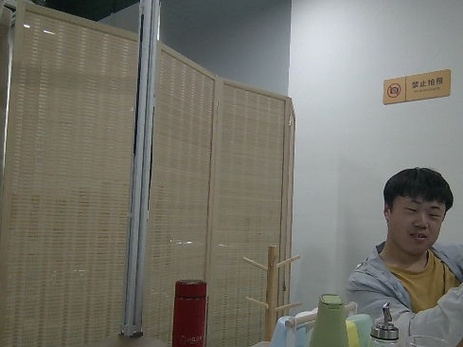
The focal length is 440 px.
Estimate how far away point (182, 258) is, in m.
1.66
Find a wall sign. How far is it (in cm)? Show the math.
Pixel: (431, 84)
Endpoints: (383, 91), (450, 82)
Span in pixels = √((450 - 383)² + (91 - 82)²) = 68 px
Actual span ≈ 38.5 cm
Distance from the camera = focal length × actual span / span in pixels = 440 × 38.5 / 68 = 249.1 cm
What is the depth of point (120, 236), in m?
1.43
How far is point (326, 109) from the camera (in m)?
2.90
